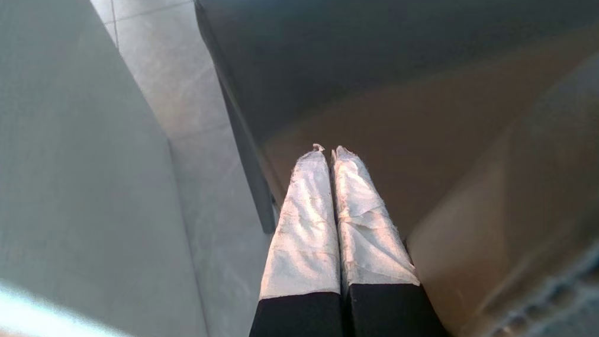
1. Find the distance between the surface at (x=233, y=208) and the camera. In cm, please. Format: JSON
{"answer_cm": 96.1}
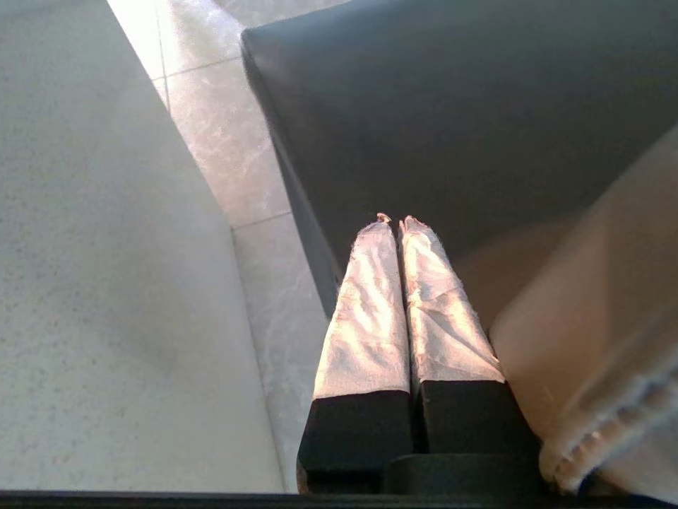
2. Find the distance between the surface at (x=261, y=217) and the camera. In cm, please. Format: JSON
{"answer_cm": 108.7}
